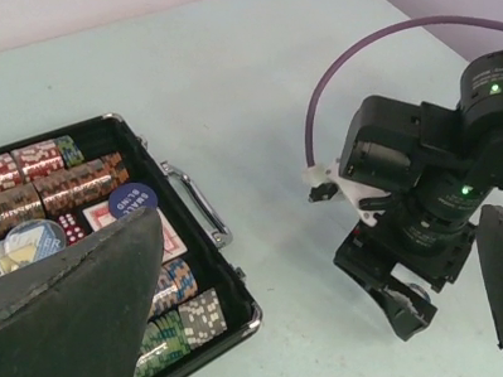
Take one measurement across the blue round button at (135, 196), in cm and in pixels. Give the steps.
Actual size: about 4.5 cm
Edge pixels: (109, 205), (154, 191)
Apparent size = sqrt((154 - 109)^2 + (205 - 191)^2) = 47 px
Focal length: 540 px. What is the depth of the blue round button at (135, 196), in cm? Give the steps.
Depth = focal length * actual size / apparent size = 540 * 4.5 / 47 = 51.7 cm
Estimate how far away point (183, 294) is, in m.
0.484
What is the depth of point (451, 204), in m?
0.420
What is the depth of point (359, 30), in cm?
91.4
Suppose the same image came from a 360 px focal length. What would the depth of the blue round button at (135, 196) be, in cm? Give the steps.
Depth = focal length * actual size / apparent size = 360 * 4.5 / 47 = 34.5 cm
